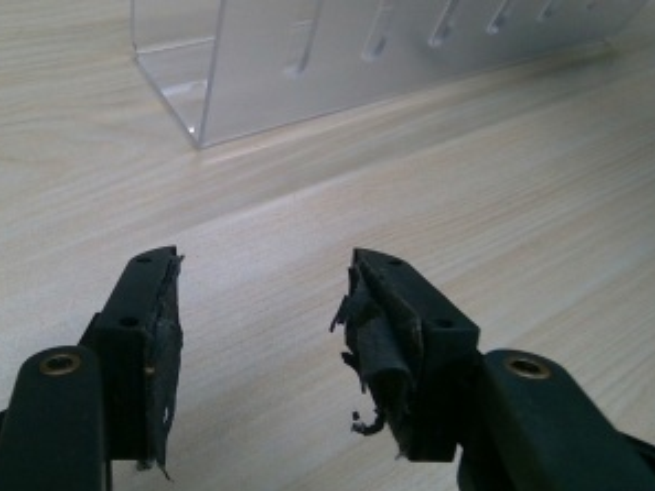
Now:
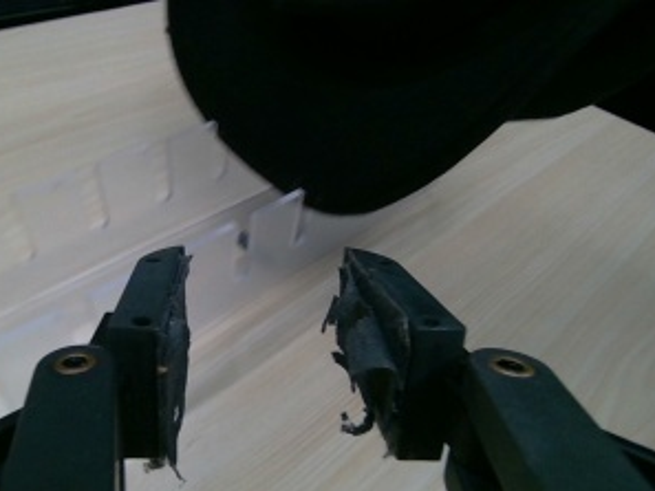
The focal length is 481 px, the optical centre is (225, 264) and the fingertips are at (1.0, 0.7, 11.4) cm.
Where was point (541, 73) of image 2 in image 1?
out of view
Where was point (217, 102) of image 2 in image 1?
out of view
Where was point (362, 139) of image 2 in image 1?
out of view
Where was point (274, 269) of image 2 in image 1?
[432, 62]
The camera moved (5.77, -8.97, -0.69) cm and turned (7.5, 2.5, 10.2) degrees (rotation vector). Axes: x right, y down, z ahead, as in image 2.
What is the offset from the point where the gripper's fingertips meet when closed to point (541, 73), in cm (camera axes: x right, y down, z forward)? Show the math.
In image 1: out of view, so can't triangulate
Depth by eye ≈ 15.4 cm
Right of the camera ≈ 10.3 cm
Down from the camera ≈ -6.2 cm
From the fingertips = (right, down, depth) − fingertips = (10.3, -6.2, 15.4) − (1.0, 0.7, 11.4) = (9.3, -6.9, 4.0) cm
Is that point where the fingertips would close? no
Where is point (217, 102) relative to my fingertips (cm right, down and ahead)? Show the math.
In image 1: out of view, so can't triangulate
Depth by eye ≈ 24.0 cm
Right of the camera = (x − centre x) × depth / focal length = (217 − 225) × 24.0 / 481 = -0.4 cm
Down from the camera = (y − centre y) × depth / focal length = (102 − 264) × 24.0 / 481 = -8.1 cm
From the fingertips = (right, down, depth) − fingertips = (-0.4, -8.1, 24.0) − (1.0, 0.7, 11.4) = (-1.4, -8.8, 12.6) cm
Is that point where the fingertips would close? no
